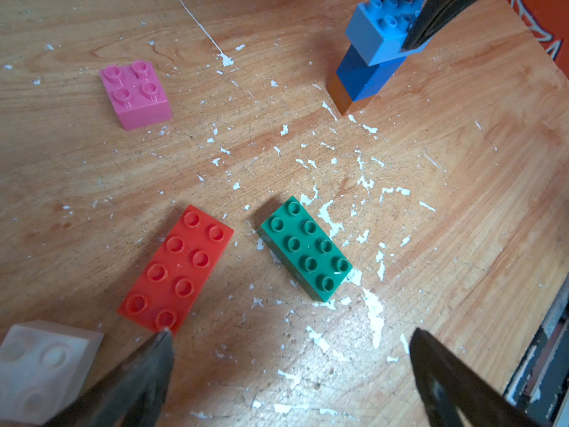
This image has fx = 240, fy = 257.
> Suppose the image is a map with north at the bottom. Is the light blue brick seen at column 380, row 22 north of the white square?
No.
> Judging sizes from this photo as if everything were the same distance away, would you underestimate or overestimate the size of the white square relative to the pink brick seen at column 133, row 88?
Overestimate.
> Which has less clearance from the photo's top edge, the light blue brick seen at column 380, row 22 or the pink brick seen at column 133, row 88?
The light blue brick.
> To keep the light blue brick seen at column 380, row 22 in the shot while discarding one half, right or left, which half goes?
Left.
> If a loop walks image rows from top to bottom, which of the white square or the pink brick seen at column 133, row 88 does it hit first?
The pink brick.
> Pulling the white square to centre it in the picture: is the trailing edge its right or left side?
Left.
